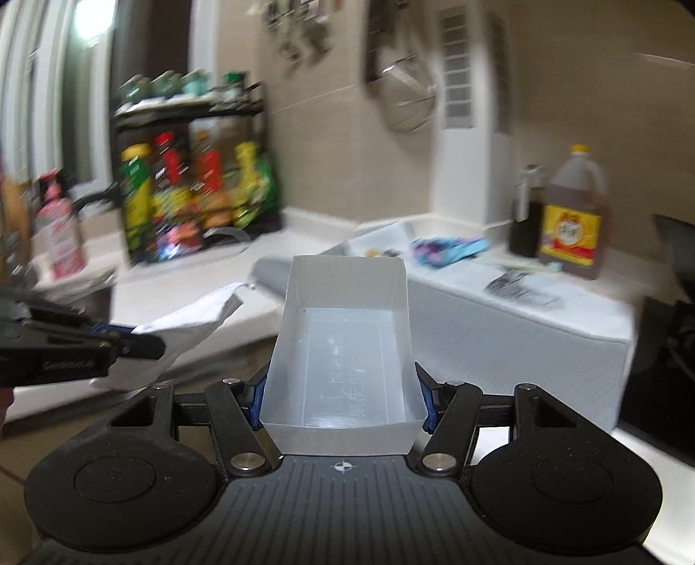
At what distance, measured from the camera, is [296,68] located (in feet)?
2.101

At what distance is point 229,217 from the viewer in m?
0.757

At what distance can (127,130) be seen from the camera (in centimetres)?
60.9

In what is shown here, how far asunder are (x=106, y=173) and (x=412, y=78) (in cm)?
86.5

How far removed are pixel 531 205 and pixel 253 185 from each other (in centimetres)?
64.2

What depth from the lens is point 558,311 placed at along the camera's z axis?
360 mm

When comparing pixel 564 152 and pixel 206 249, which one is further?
pixel 206 249

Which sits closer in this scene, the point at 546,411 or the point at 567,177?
the point at 546,411

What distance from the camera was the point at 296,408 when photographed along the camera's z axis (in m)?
0.127

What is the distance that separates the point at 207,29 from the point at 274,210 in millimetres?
681

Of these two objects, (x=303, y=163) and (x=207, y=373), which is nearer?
(x=207, y=373)

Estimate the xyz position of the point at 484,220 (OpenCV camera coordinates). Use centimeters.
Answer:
(29.2, -15.1, 63.9)

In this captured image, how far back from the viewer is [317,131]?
25.45 inches

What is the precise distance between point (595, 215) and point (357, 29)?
22.22 inches

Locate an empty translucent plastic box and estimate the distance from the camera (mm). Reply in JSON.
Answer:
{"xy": [343, 348], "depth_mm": 152}

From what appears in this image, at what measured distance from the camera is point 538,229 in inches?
23.15

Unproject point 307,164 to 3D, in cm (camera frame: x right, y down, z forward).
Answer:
(-9.1, -29.2, 70.8)

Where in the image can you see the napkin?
(187, 322)

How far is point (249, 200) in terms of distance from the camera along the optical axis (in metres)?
0.771
